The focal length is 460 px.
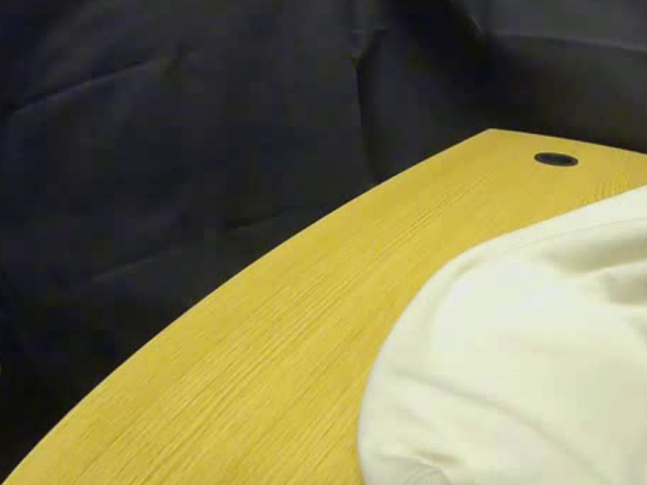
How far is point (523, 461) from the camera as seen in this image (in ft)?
0.426

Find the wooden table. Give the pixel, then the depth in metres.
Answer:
[202, 454], 0.179 metres

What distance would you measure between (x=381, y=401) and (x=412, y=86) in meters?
0.694

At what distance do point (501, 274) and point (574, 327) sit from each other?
55 mm

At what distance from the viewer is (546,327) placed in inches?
7.48

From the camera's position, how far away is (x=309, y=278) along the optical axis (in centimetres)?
30.1

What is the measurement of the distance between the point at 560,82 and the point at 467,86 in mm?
152

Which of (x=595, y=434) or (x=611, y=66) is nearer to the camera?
(x=595, y=434)

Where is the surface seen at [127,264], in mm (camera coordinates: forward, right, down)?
(687, -322, 17)

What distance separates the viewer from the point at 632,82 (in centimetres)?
50.4

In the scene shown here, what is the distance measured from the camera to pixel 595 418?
0.140 m

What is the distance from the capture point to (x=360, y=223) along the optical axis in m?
0.373

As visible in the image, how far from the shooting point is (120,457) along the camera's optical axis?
0.187 m

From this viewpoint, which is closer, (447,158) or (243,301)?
(243,301)

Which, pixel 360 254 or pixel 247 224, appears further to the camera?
pixel 247 224

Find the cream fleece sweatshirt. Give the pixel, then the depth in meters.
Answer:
(582, 354), 0.170 meters

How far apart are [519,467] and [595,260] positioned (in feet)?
0.466

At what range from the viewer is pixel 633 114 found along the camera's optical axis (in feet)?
1.717

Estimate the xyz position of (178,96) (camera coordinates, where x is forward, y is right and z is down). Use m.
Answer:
(0.641, -0.240, -0.259)
